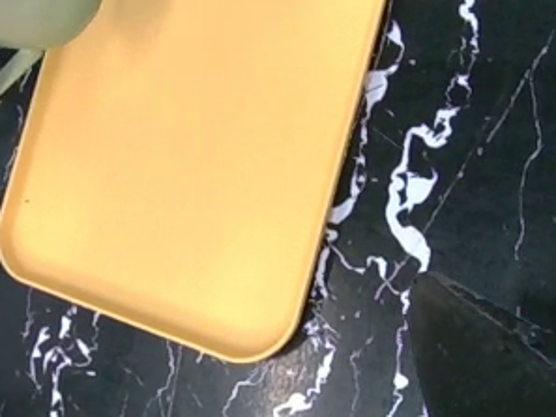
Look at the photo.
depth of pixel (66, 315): 458 mm
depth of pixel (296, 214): 405 mm
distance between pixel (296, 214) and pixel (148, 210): 96 mm
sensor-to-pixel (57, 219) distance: 467 mm
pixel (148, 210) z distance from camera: 442 mm
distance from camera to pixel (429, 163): 385 mm
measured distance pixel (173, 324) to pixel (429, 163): 169 mm
